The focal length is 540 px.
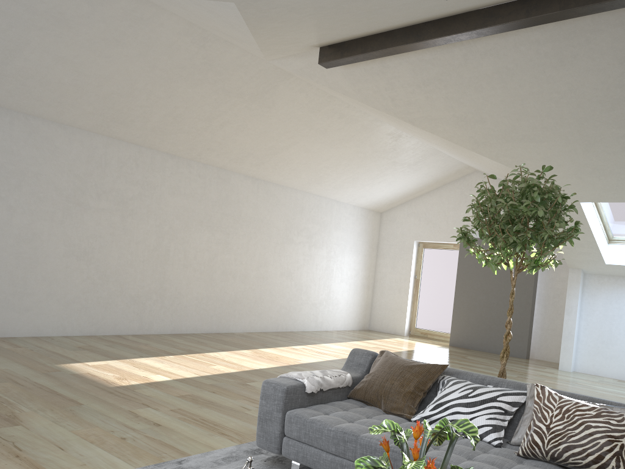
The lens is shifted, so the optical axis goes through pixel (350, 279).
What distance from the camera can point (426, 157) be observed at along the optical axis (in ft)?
33.5

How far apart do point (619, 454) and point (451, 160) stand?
348 inches

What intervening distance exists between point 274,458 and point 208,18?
3.73 metres

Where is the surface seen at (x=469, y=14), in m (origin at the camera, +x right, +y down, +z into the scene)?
(1.07, -2.37, 4.85)

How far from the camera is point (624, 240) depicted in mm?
8405

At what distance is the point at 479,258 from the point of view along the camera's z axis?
359 cm

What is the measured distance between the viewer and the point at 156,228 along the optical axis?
8.20 m

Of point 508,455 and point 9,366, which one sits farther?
point 9,366

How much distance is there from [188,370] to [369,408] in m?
3.22

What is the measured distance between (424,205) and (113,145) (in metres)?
6.71

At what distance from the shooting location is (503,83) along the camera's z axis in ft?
18.4

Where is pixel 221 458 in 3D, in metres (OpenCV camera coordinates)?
(-0.77, 1.08, 3.28)

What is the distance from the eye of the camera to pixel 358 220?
39.7 ft

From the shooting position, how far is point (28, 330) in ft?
22.7

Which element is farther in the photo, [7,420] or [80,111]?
[80,111]

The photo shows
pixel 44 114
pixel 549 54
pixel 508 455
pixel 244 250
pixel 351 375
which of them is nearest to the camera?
pixel 508 455

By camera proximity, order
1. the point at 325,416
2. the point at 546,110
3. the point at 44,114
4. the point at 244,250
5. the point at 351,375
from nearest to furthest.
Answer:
the point at 325,416
the point at 351,375
the point at 546,110
the point at 44,114
the point at 244,250

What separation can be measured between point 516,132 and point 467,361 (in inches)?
159

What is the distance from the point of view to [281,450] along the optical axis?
304 centimetres

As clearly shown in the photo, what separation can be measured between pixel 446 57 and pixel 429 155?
4638mm

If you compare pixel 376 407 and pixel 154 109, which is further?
pixel 154 109

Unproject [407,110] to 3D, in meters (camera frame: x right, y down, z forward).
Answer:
(0.70, -2.05, 6.57)

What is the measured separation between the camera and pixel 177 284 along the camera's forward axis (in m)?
8.58
